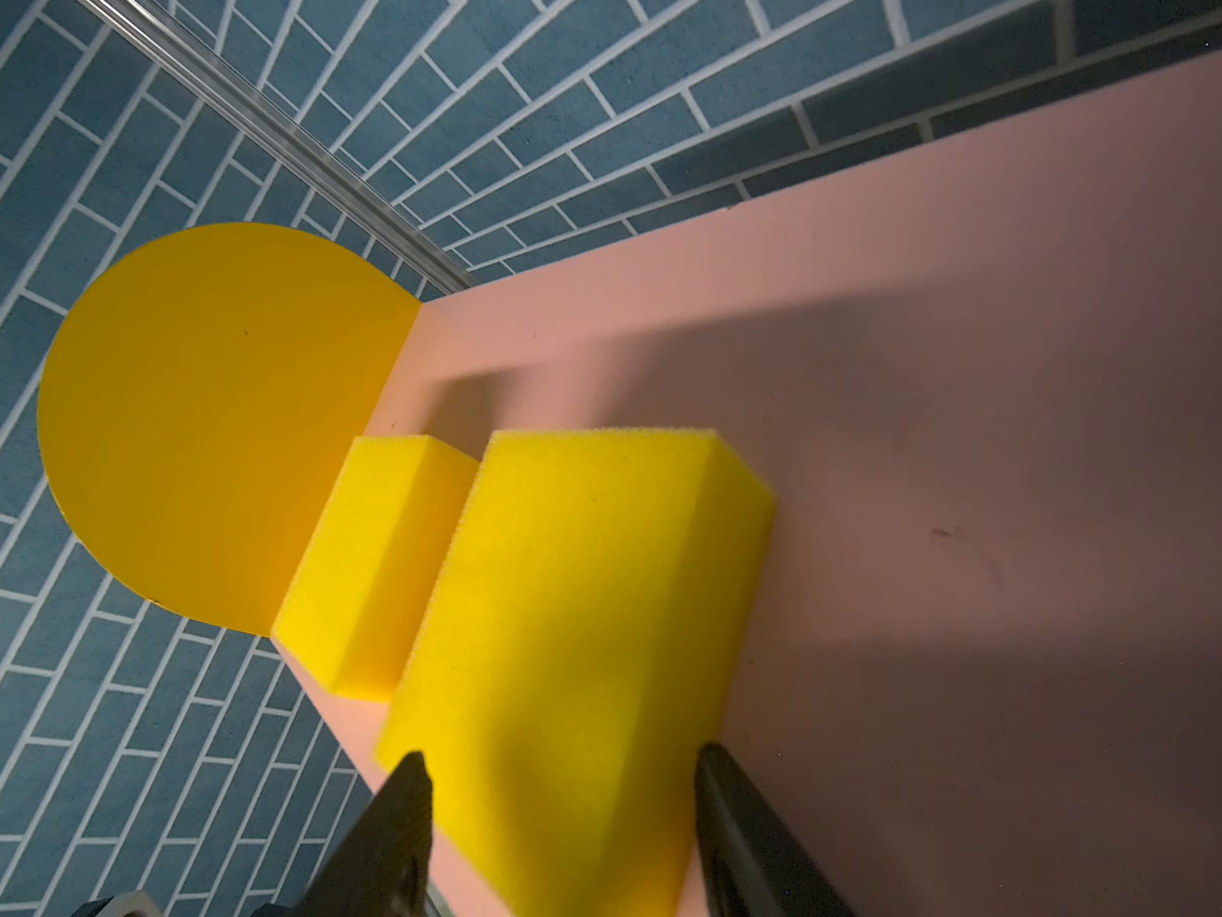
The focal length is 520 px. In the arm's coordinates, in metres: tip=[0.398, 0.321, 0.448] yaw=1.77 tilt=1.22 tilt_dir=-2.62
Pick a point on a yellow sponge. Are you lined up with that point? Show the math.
Yellow sponge: at (560, 695)
Where the gripper would land if lowered vertically: (549, 776)
Offset right in the image ≈ 0.004 m
Offset up in the image ≈ 0.011 m
Image right, in the arm's axes = (cos(yaw), sin(yaw)) = (cos(1.77), sin(1.77)) = (-0.198, 0.980)
Image up, in the arm's axes = (-sin(yaw), cos(yaw)) = (-0.980, -0.198)
Move = offset right × image right + offset up × image up = 0.004 × (-0.198, 0.980) + 0.011 × (-0.980, -0.198) = (-0.012, 0.002) m
Target = tip + move = (0.398, 0.321) + (-0.012, 0.002) = (0.386, 0.323) m
Length of the move = √((-0.012)² + 0.002²) = 0.012 m
Lined up (within 0.02 m)? 0.012 < 0.02, so yes
